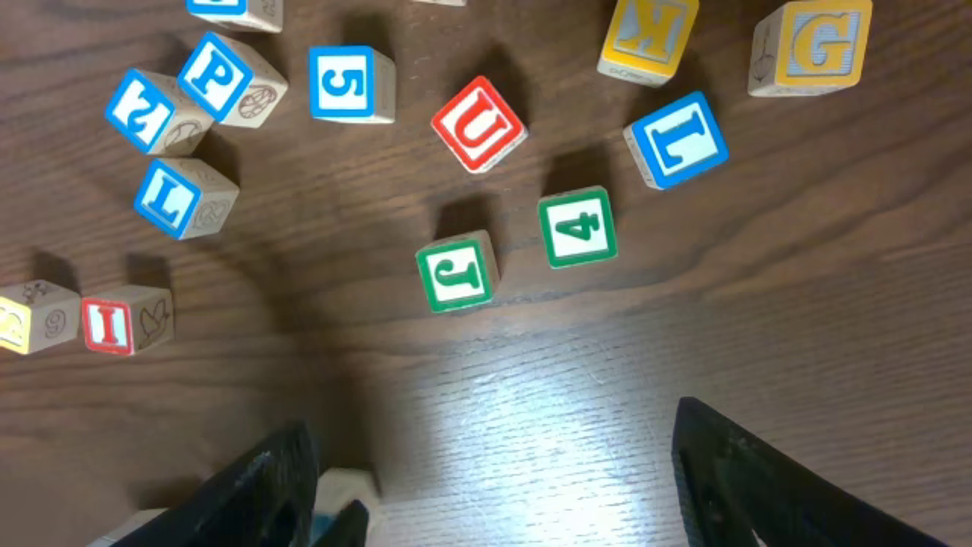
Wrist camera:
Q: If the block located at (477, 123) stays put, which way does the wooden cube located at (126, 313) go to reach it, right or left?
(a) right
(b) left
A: (a)
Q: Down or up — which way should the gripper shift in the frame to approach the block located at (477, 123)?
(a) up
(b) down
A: (a)
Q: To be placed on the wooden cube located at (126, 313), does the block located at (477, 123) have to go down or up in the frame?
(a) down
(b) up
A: (a)
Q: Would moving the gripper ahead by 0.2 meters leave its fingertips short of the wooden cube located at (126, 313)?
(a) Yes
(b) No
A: (b)
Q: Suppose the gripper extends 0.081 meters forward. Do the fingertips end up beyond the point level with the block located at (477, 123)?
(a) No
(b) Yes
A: (a)
